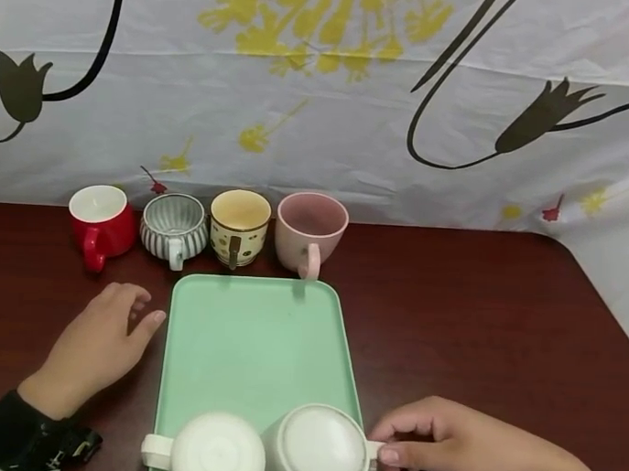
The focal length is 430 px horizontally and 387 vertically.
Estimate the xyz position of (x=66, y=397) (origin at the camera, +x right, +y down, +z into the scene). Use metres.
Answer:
(-0.212, 0.157, 0.337)

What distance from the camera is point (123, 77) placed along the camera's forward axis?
44.3 cm

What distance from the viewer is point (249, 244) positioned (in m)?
0.57

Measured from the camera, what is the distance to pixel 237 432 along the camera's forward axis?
0.36 meters

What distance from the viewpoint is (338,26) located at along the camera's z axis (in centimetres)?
45.6

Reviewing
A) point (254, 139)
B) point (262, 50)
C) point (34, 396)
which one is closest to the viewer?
point (34, 396)

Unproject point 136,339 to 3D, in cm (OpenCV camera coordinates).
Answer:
(-17.8, 11.9, 41.0)

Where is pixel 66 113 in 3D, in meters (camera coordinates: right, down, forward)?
(-0.300, -0.167, 0.472)

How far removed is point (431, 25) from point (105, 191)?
0.44m

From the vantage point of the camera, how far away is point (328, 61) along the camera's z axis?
0.49 meters

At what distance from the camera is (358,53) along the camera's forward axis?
1.603 ft

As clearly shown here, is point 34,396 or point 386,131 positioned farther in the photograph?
point 386,131

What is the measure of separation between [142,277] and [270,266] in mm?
192

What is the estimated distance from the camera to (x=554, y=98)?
0.54 m

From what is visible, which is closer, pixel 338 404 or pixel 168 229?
pixel 338 404

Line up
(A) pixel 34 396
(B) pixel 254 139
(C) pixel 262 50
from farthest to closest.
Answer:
1. (B) pixel 254 139
2. (C) pixel 262 50
3. (A) pixel 34 396

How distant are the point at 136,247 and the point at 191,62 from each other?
0.31 meters

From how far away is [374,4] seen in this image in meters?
0.44

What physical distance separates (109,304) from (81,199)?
21.5cm

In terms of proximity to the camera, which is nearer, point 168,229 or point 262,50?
point 262,50

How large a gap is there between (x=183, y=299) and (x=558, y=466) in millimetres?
393

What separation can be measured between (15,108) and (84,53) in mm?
131

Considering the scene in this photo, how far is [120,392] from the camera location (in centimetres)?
44.7
